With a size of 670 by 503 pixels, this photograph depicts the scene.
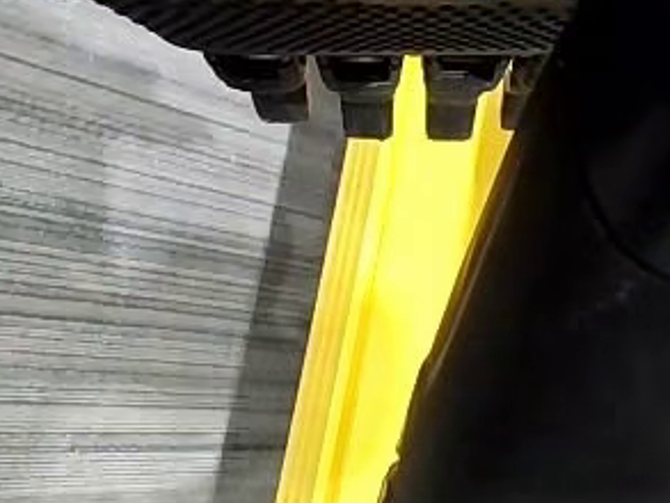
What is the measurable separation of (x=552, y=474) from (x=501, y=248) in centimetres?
3.2

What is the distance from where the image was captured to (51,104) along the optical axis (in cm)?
56.6

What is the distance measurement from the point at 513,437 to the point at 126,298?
0.557 meters

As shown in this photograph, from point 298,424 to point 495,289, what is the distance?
1.591ft

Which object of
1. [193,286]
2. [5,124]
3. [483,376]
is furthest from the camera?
[193,286]

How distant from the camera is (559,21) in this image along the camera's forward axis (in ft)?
0.266

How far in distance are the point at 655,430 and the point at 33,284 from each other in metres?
0.563

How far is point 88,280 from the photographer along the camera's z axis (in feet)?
1.965

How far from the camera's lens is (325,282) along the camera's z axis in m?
0.559

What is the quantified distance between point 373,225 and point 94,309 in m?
0.245

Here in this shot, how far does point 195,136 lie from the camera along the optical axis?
63.1 cm

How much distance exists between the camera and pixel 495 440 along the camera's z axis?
98 millimetres

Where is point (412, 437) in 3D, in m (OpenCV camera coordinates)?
(0.013, 0.030, 0.115)

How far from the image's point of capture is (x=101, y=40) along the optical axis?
1.896ft

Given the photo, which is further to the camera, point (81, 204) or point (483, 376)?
point (81, 204)

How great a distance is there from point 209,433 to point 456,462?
0.600 m

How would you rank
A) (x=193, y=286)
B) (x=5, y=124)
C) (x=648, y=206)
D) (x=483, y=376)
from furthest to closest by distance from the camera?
(x=193, y=286) > (x=5, y=124) > (x=483, y=376) > (x=648, y=206)

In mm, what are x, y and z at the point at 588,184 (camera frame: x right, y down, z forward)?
(29, -7, 75)

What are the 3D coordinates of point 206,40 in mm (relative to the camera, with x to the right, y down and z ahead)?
(-16, -27, 89)

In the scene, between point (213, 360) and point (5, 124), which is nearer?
point (5, 124)

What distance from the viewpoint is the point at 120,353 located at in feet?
2.039

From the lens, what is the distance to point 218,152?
0.645 metres

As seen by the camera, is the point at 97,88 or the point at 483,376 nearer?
the point at 483,376
